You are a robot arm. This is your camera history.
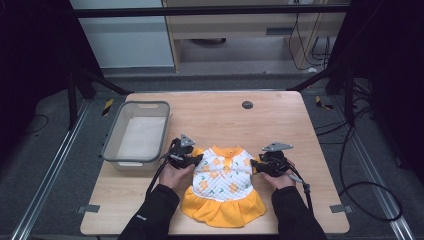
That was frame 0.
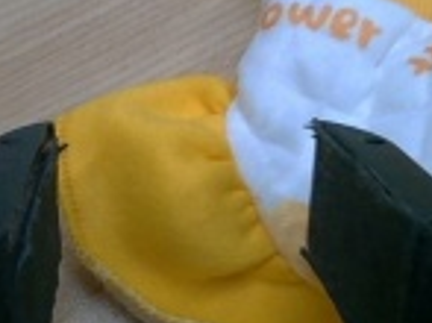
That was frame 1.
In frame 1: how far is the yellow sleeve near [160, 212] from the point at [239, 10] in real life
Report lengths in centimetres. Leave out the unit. 6.2
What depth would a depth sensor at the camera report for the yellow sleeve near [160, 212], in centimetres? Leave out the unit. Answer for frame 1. 11.0
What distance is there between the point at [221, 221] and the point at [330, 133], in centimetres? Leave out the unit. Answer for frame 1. 2.7
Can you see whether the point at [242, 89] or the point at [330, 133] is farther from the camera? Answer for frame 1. point at [242, 89]
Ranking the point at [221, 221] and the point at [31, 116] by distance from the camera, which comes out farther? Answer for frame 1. point at [31, 116]
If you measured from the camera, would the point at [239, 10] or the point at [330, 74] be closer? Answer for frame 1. point at [330, 74]
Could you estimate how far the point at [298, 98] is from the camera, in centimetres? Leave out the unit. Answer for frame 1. 12.5
